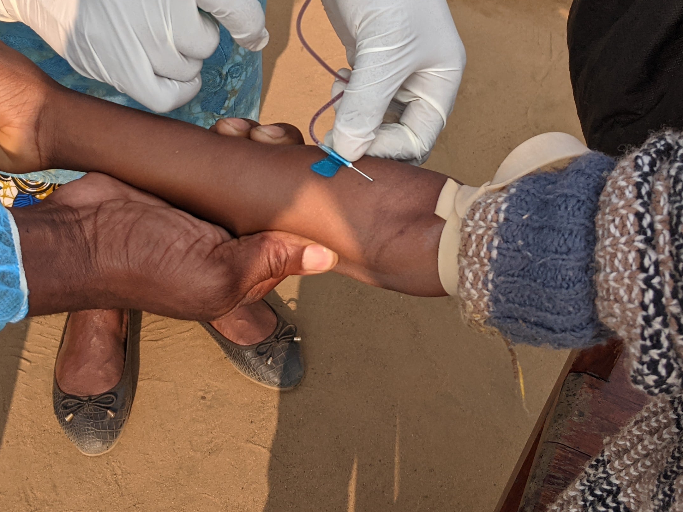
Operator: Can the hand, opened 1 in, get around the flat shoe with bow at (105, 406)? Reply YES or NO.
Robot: NO
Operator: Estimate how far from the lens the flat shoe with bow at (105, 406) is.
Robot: roughly 885 mm
